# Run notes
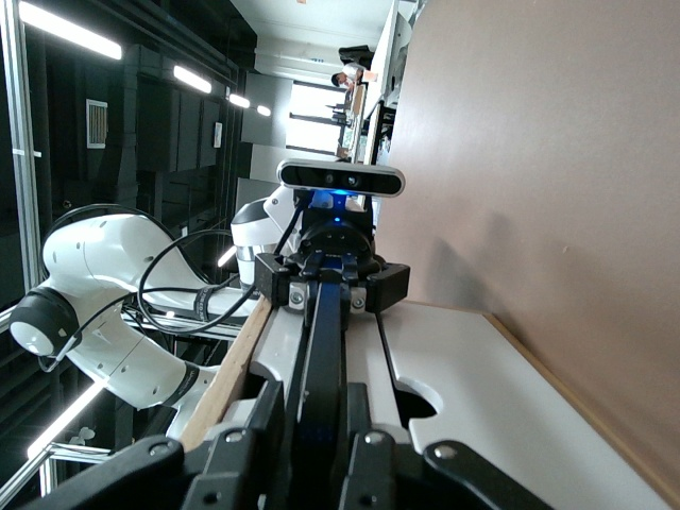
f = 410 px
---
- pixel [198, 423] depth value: 17 centimetres
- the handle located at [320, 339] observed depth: 19 centimetres
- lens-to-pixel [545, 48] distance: 35 centimetres
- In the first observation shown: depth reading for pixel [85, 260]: 56 centimetres
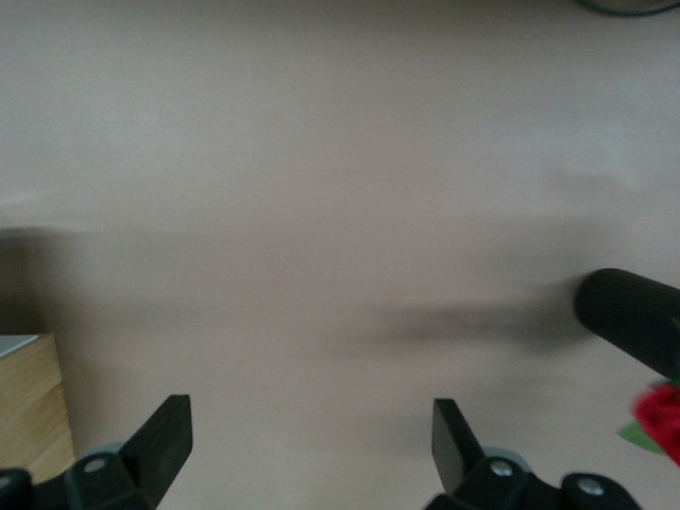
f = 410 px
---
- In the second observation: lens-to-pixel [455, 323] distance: 59 centimetres
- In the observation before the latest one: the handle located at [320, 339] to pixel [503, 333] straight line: 19 centimetres
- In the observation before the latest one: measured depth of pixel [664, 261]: 19 centimetres
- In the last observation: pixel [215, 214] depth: 56 centimetres
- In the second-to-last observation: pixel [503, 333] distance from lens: 32 centimetres
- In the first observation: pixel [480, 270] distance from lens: 42 centimetres
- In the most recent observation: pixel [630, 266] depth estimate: 57 centimetres
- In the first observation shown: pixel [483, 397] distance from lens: 22 centimetres
